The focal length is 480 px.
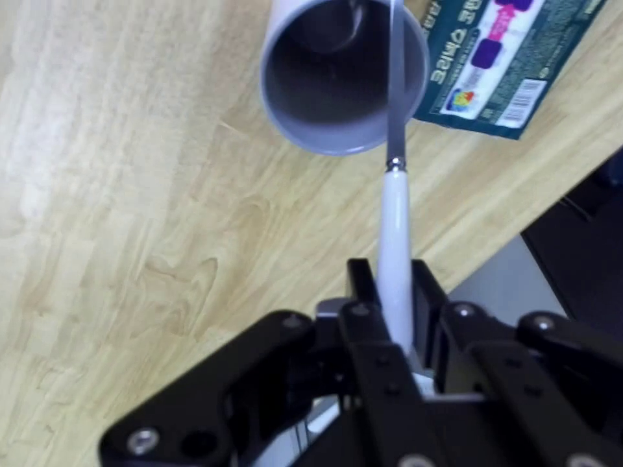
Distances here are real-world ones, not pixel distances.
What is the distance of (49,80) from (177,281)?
239mm

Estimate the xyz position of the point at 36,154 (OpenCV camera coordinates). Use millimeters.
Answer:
(-233, -67, 399)

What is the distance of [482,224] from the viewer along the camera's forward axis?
1.621ft

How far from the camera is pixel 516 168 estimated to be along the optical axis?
1.468ft

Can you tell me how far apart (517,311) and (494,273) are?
4.84 inches

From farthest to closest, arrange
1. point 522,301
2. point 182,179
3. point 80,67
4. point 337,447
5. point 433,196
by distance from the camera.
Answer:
1. point 522,301
2. point 433,196
3. point 182,179
4. point 80,67
5. point 337,447

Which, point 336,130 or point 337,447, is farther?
point 336,130

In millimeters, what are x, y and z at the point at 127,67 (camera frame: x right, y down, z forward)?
(-138, -124, 354)

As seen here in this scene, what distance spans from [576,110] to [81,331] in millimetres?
571

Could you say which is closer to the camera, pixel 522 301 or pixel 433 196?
pixel 433 196

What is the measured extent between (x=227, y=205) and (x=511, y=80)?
26.1cm

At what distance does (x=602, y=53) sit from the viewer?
377 mm

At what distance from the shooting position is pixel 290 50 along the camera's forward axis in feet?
1.085

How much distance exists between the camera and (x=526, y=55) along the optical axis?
339mm

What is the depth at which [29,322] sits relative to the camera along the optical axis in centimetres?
54.9

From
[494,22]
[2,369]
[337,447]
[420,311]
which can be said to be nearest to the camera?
[337,447]

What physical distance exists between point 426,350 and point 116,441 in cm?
9.0

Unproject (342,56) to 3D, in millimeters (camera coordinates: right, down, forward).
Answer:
(22, -126, 340)

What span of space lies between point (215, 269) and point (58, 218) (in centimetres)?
15.9

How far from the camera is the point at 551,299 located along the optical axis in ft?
3.522

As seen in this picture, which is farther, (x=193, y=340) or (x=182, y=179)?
(x=193, y=340)

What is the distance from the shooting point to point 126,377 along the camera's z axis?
2.106 ft

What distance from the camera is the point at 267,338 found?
0.373 feet
